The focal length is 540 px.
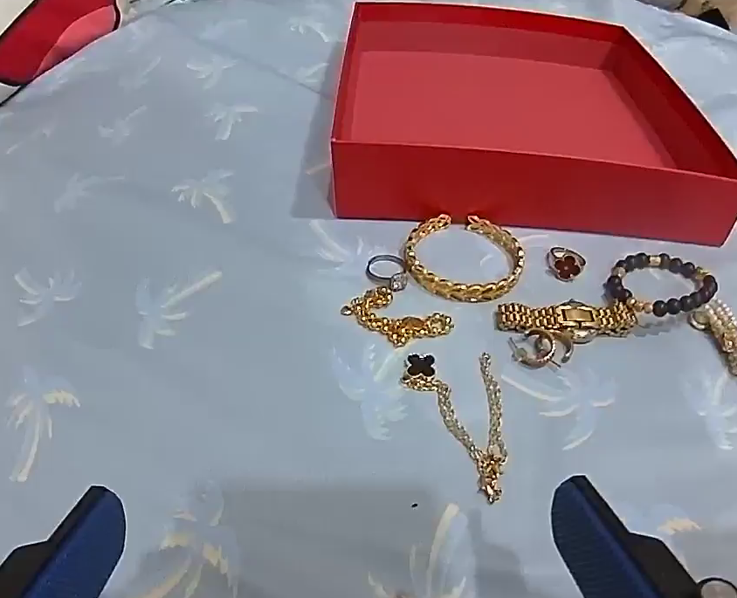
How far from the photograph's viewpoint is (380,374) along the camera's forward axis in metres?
0.220

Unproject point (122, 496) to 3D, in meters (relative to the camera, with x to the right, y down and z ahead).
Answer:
(-0.094, 0.075, 0.180)

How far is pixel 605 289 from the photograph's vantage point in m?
0.256

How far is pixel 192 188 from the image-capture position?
1.016ft

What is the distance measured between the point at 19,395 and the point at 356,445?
0.157 meters

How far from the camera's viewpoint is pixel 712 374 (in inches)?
8.63

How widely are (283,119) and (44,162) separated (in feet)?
0.603

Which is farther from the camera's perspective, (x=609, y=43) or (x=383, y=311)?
(x=609, y=43)

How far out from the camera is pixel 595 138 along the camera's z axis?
35.2 centimetres

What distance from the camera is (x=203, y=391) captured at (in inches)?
8.42

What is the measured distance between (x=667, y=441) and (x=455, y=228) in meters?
0.153

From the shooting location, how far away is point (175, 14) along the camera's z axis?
0.489m

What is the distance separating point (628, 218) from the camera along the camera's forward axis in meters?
0.273

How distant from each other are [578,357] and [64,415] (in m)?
0.229

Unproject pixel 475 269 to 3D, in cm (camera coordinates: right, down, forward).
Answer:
(5.3, -1.5, 26.3)

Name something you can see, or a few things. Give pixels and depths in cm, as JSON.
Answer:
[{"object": "red box", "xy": [534, 194], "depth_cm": 26.7}, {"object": "pale blue palm-print cloth", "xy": [71, 305], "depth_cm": 24.5}]

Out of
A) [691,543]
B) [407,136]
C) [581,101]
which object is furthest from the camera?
[581,101]

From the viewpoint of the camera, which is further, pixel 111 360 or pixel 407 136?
pixel 407 136
